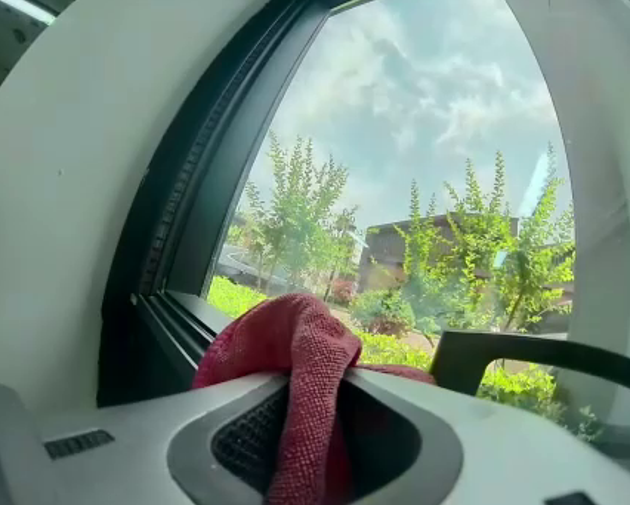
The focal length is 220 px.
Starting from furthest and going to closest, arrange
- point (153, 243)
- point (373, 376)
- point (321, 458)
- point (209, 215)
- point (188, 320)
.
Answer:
1. point (209, 215)
2. point (153, 243)
3. point (188, 320)
4. point (373, 376)
5. point (321, 458)

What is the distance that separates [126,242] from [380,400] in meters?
0.337

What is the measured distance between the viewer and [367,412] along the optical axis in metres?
0.071

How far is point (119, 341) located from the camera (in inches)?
9.56

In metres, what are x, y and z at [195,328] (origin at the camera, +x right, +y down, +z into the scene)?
(-0.109, 0.068, 0.184)

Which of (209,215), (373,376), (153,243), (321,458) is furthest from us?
(209,215)

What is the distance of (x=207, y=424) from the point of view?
4.7 centimetres

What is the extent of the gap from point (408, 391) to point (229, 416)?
2.42 inches

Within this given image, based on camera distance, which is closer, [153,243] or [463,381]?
[463,381]

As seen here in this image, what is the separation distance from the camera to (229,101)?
11.78 inches

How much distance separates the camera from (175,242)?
0.893ft

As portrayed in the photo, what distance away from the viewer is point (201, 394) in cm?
6.3

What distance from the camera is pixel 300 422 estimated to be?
0.070m

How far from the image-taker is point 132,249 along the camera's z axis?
25.5cm

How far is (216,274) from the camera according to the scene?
0.321 metres

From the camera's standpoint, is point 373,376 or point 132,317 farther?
point 132,317

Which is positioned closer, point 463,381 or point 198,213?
point 463,381

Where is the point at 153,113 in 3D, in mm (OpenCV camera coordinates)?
(-230, -199, 250)

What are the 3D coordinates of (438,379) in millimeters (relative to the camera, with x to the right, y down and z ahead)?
(64, 66, 97)

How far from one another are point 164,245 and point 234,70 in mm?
294

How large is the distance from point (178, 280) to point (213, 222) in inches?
3.83

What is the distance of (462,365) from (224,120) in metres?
0.390

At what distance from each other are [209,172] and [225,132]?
6.9 centimetres
